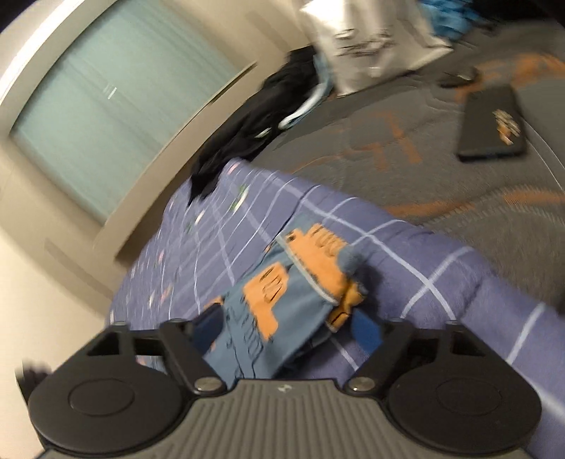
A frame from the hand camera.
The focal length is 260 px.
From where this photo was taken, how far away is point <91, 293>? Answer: Looking through the camera, point <91, 293> is about 69.1 inches away.
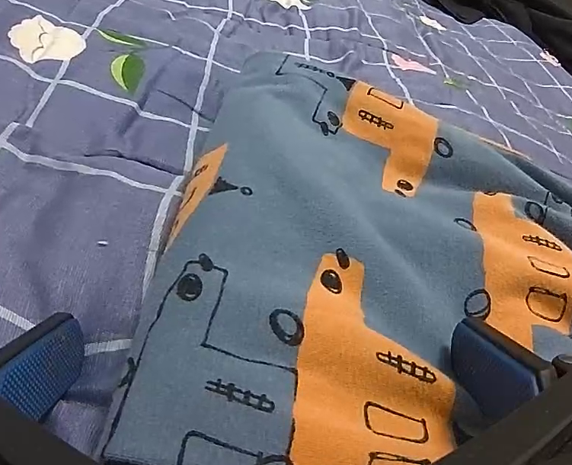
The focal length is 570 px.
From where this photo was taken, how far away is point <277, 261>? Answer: Looking through the camera, point <277, 261> is about 6.0 inches away.
